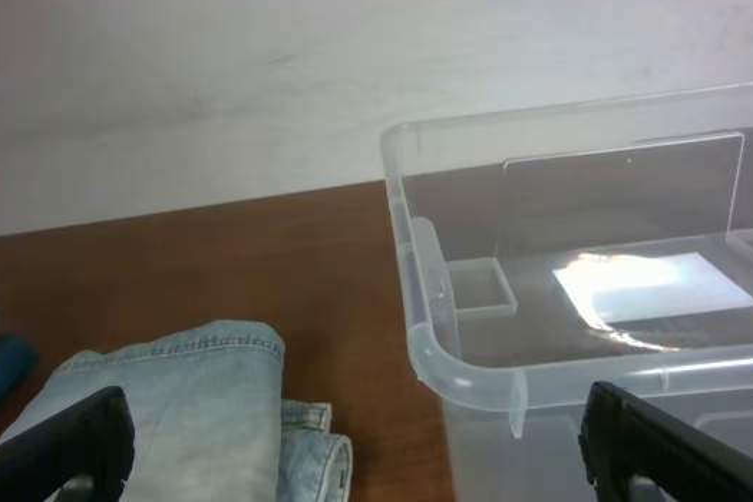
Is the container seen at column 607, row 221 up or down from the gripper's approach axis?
Go down.
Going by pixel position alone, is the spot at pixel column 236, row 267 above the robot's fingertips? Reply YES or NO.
YES.
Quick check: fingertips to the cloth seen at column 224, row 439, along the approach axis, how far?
The cloth seen at column 224, row 439: 10.6 centimeters.
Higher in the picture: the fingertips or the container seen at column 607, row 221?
In the picture, the container seen at column 607, row 221 appears higher than the fingertips.
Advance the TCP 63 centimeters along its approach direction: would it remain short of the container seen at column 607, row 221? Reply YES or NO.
NO
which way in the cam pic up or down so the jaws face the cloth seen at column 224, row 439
Down, as the camera sees it.
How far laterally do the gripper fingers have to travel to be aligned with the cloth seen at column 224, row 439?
About 7.3 centimeters left, I think.
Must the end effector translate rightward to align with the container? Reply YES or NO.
YES
